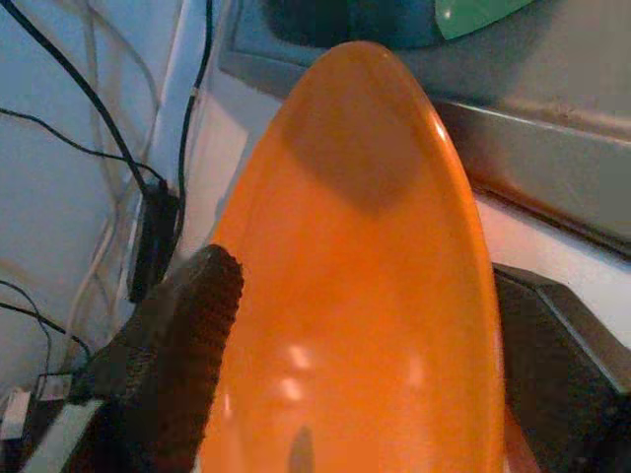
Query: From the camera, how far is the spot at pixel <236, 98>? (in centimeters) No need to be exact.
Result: about 33 cm
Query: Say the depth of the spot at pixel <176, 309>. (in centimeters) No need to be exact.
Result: about 7 cm
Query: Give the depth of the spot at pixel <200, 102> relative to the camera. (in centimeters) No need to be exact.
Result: about 42 cm
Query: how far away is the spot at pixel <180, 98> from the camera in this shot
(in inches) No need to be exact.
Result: about 17 in
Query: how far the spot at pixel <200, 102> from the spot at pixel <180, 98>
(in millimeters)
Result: about 28 mm
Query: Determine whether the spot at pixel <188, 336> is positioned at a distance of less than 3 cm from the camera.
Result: no
